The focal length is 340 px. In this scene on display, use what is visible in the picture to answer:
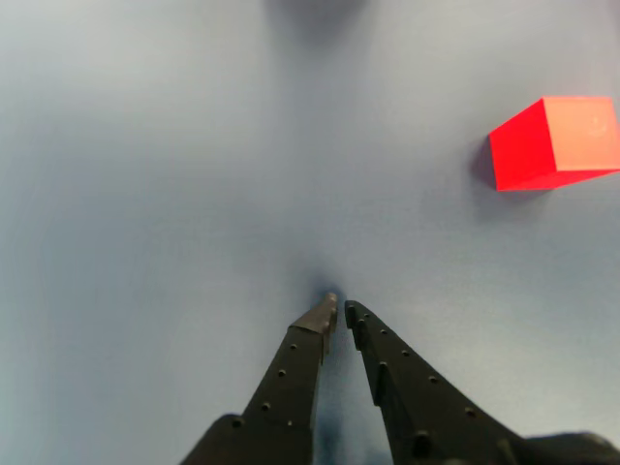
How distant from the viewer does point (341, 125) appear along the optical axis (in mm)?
154

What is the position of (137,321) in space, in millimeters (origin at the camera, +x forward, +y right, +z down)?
(149, -75, 37)

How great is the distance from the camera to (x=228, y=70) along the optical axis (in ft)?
0.53

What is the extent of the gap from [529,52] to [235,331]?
0.18 metres

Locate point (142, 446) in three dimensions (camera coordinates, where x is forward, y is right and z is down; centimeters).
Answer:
(14.2, -7.0, 8.9)

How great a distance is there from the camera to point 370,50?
0.517ft

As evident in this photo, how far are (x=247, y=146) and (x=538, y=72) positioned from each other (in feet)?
0.45

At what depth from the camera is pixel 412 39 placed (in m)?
0.16

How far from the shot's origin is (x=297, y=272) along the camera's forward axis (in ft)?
0.48

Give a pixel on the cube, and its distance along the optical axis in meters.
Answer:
(556, 142), 0.115 meters

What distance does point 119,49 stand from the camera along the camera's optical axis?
0.17 meters

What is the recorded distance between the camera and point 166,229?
153 mm

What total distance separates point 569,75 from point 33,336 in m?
0.27

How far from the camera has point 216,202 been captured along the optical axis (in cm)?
15.3

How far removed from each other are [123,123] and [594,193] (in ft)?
0.70
